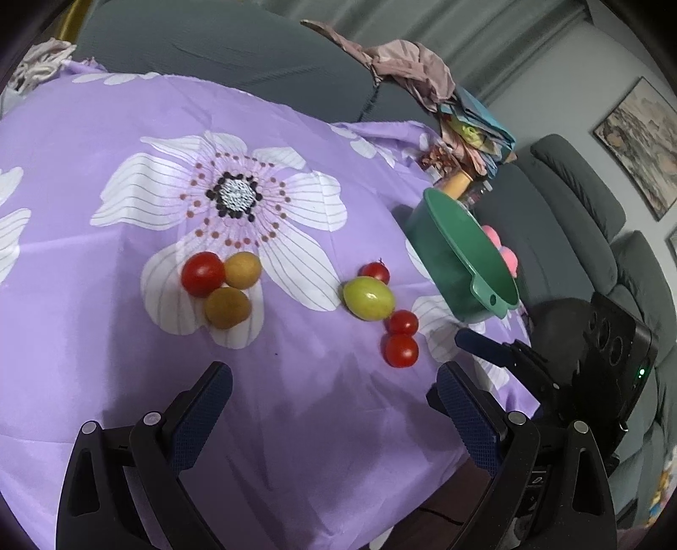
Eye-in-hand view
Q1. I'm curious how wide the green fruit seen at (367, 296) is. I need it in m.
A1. Around 0.037 metres across.

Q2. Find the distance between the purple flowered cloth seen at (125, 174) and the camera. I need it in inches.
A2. The purple flowered cloth seen at (125, 174) sits about 5.0 inches away.

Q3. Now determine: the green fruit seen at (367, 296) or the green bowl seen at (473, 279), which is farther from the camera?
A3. The green bowl.

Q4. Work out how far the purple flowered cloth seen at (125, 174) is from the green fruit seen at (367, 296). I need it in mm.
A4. About 210 millimetres.

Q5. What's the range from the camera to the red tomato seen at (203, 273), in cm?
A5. 13.7 centimetres, roughly.

